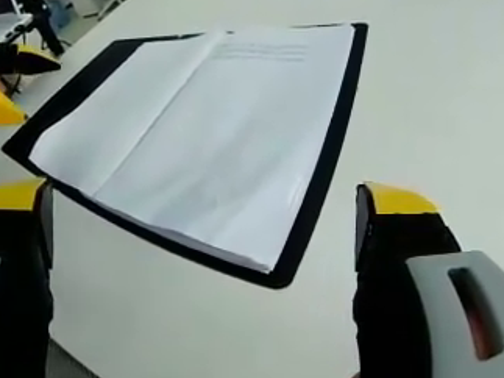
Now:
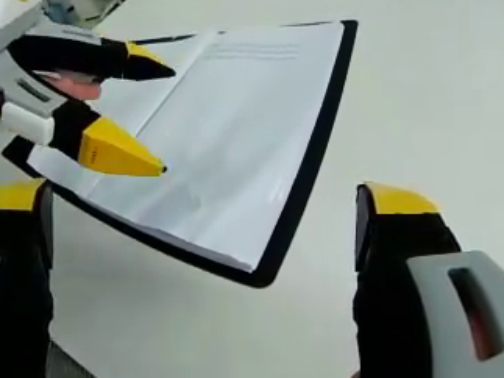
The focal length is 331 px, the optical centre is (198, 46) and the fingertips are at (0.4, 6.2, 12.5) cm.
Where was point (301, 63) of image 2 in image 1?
[312, 64]
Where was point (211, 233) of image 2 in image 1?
[227, 234]
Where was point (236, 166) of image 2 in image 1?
[250, 166]
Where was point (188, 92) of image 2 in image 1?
[197, 91]
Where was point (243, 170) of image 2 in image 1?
[257, 170]
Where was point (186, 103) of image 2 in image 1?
[196, 102]
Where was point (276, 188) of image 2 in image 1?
[293, 190]
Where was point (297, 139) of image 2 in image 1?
[311, 140]
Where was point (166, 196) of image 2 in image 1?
[178, 195]
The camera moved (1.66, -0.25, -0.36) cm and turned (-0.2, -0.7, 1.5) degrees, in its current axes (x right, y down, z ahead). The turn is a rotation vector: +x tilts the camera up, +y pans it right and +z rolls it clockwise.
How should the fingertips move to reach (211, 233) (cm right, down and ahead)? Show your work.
Same point in image 1: (227, 234)
Lens distortion: too large to triangulate
Depth by eye ≈ 20.6 cm
Right of the camera ≈ 0.9 cm
Down from the camera ≈ 13.1 cm
From the fingertips = (right, down, depth) − fingertips = (0.9, 13.1, 20.6) − (0.4, 6.2, 12.5) = (0.5, 6.9, 8.1) cm
Would the fingertips close on that exact spot? no
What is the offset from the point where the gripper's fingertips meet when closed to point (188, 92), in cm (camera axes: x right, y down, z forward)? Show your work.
Same point in image 1: (197, 91)
Lens distortion: small
Without the rotation = (197, 91) rotated by (0.2, 0.7, -1.5) degrees = (202, 90)
Shift in x = 202 − 188 = 14 px
Pixels from centre = 202 − 198 = 4 px
Depth = (focal length × move right − pixels from centre × move ahead) / shift = (331 × 1.66 − 4 × (-0.36)) / 14 = (549.46 − (-1.44)) / 14 = 550.9 / 14 = 39.4 cm
Right of the camera ≈ -1.3 cm
Down from the camera ≈ 5.6 cm
From the fingertips = (right, down, depth) − fingertips = (-1.3, 5.6, 39.4) − (0.4, 6.2, 12.5) = (-1.7, -0.6, 26.9) cm
Would the fingertips close on that exact spot? no
